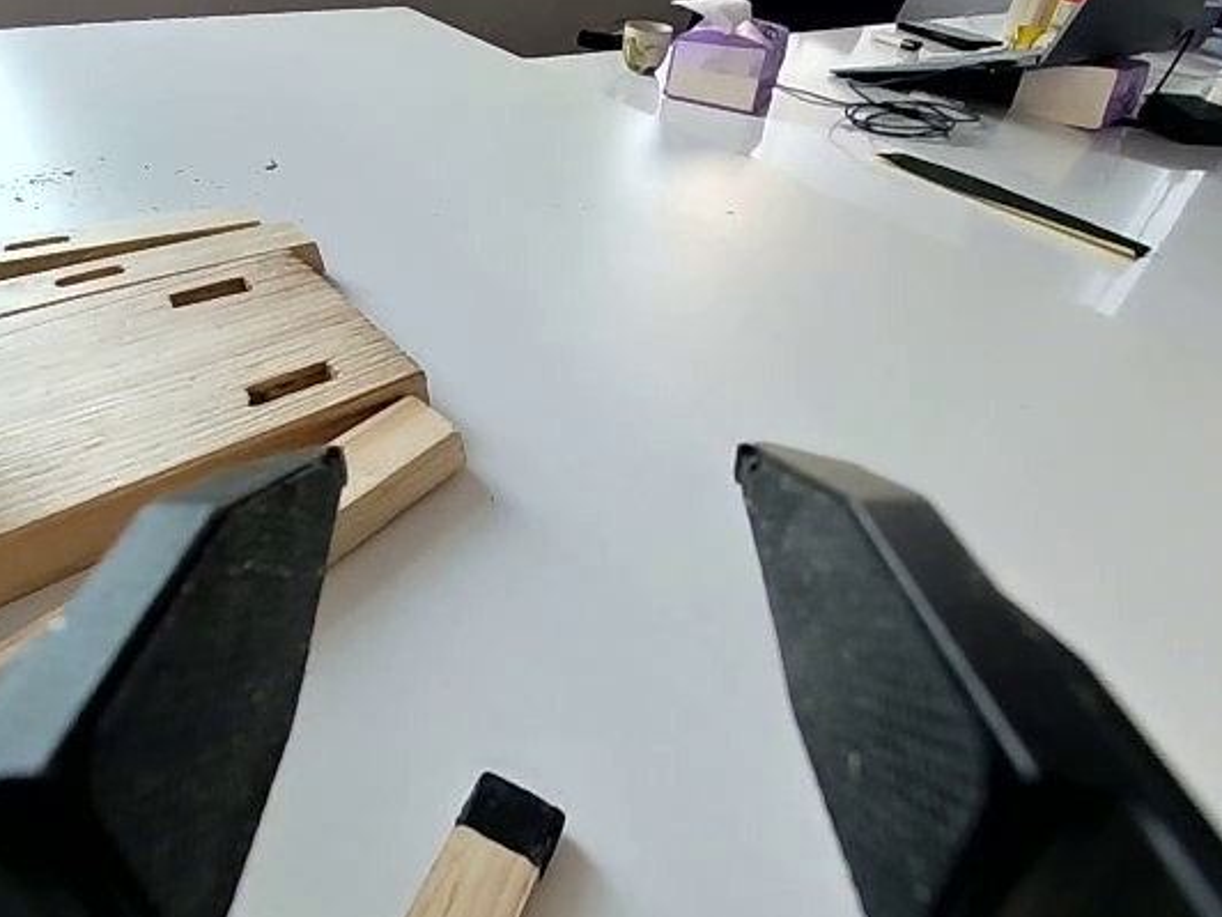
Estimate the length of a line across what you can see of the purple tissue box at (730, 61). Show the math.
Physical size ≈ 11.1 cm
Opposite edges: (671, 50), (779, 71)
Size in pixels = sqrt((779 - 671)^2 + (71 - 50)^2) = 110 px
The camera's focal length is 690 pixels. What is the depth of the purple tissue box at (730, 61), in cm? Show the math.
Distance from the camera = focal length * physical size / size in pixels = 690 * 11.1 / 110 = 69.6 cm
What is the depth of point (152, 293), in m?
0.304
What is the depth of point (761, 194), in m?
0.540
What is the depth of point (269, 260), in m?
0.339
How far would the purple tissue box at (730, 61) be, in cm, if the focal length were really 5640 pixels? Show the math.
Distance from the camera = focal length * physical size / size in pixels = 5640 * 11.1 / 110 = 569.1 cm
